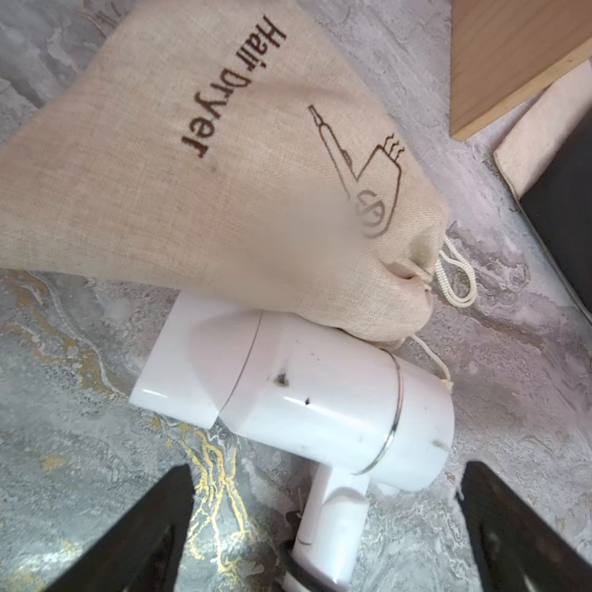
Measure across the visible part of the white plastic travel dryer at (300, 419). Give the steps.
True size ≈ 13.5 cm
Opposite edges: (169, 316), (381, 482)
Apparent size = √((381 − 169)² + (482 − 316)²) = 269 px
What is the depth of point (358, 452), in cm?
16.4
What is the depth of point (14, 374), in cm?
16.1
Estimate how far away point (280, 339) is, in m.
0.15
